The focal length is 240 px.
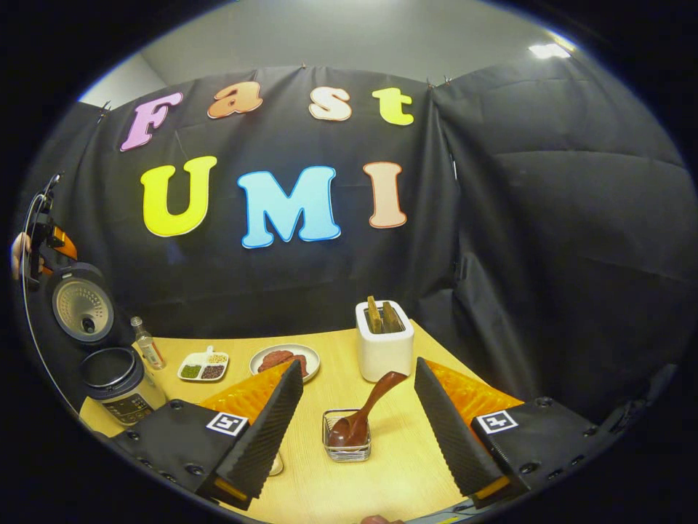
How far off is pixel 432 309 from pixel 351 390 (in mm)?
648

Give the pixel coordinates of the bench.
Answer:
(392, 466)

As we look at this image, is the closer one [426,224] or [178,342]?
[178,342]

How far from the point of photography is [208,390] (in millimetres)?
442

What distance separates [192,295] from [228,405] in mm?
838

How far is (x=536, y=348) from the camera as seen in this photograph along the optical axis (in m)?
0.608

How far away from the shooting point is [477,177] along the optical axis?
84.7 cm

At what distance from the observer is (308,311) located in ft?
2.833

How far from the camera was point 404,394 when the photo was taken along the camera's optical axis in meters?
0.446

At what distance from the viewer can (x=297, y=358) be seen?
1.973 ft

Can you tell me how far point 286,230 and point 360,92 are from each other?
873mm

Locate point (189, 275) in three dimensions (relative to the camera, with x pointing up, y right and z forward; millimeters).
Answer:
(-52, -585, 707)

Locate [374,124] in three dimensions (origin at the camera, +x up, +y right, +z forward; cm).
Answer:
(72.7, 11.0, 90.2)

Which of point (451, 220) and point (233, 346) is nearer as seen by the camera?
point (233, 346)

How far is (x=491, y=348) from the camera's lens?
2.476 ft

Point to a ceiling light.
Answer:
[547,50]

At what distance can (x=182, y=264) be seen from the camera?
2.272 feet

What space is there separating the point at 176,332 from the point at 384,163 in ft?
3.904

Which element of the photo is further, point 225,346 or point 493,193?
point 493,193
